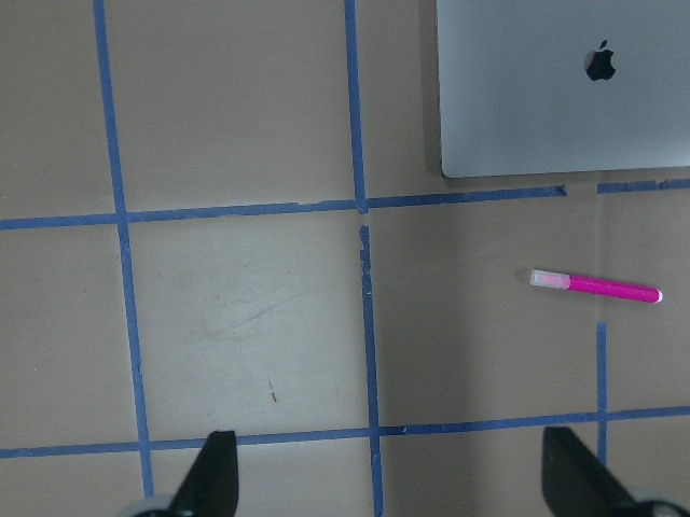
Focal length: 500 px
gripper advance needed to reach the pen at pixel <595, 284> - 0.337 metres
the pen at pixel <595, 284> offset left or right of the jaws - 0.234 metres to the right
